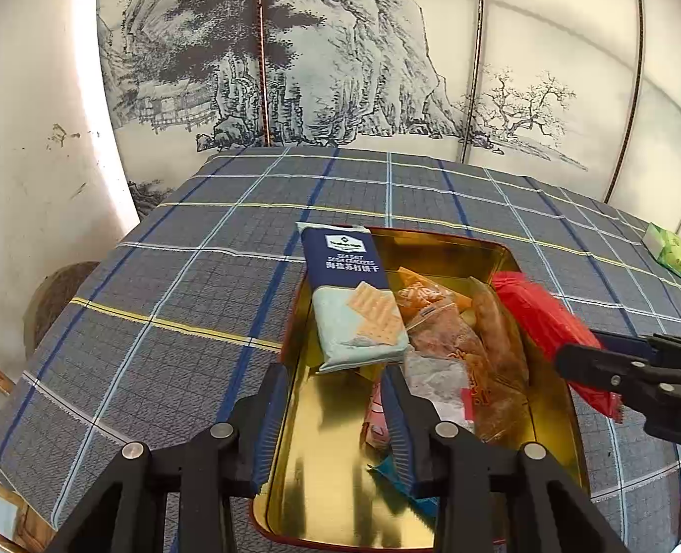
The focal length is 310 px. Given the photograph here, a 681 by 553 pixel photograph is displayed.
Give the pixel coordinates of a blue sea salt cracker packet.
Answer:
(352, 300)

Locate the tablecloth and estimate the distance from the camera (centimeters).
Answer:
(164, 305), 25.2 centimeters

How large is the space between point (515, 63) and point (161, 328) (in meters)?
0.846

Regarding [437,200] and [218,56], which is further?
[218,56]

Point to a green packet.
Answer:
(669, 250)

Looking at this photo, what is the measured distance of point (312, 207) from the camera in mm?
393

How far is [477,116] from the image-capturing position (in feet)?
2.038

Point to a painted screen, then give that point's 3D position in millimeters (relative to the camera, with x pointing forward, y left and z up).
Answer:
(337, 57), at (559, 4, 494)

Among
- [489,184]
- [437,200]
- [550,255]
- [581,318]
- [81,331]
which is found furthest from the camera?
[489,184]

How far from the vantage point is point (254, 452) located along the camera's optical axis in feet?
0.217

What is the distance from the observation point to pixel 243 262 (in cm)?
30.3

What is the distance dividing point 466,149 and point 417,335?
0.666 m

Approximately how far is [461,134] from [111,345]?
79.0cm

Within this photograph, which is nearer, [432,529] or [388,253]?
[432,529]

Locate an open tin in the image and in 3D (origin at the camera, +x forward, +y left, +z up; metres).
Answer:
(506,255), at (0.249, -0.151, 0.020)

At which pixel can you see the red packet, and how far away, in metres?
[545, 325], 0.135 metres

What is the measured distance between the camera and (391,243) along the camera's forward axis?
269 mm

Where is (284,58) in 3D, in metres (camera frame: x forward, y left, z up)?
(0.558, 0.124, 0.500)

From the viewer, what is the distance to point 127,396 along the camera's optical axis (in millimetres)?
178

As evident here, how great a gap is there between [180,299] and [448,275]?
258mm

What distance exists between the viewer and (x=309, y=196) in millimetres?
418

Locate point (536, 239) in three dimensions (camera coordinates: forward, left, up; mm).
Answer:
(366, -275, 56)

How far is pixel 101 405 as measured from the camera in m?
0.167
